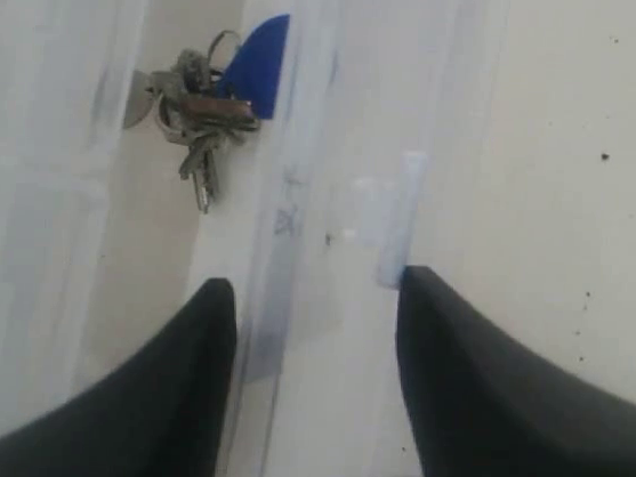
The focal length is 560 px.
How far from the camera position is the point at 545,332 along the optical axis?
0.20 m

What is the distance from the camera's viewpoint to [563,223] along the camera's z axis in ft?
0.67

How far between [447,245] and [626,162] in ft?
0.23

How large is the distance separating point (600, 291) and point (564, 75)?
79 millimetres

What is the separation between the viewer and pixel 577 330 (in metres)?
0.20

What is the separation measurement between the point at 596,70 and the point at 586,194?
0.04 m

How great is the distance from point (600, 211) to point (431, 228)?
0.198ft

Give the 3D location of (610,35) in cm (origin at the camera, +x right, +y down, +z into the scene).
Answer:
(10.3, -7.2, 19.8)

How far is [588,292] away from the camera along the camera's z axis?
196 millimetres

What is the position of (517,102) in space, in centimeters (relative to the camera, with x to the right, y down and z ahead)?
(7.7, -5.3, 21.6)

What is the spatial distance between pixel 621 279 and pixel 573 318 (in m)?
0.02

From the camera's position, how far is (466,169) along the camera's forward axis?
22.6cm

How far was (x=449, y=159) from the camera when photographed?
0.23m

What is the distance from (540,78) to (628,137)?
0.04 meters

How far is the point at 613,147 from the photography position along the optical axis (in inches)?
7.68

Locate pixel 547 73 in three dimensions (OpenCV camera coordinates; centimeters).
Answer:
(8.6, -6.2, 21.1)

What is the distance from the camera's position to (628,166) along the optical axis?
0.19m

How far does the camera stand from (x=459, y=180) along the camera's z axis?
227 mm
